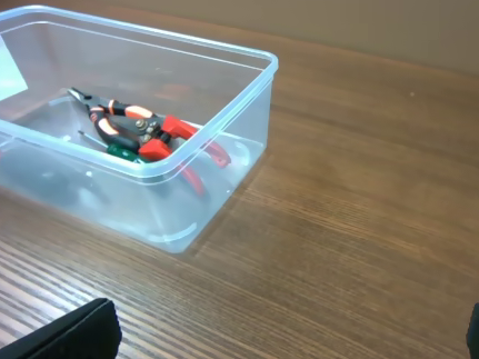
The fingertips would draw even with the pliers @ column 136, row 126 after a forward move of 29.7 centimeters.
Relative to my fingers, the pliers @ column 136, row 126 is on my left.
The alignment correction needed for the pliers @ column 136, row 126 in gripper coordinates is 16.7 centimeters to the left and 2.8 centimeters down.
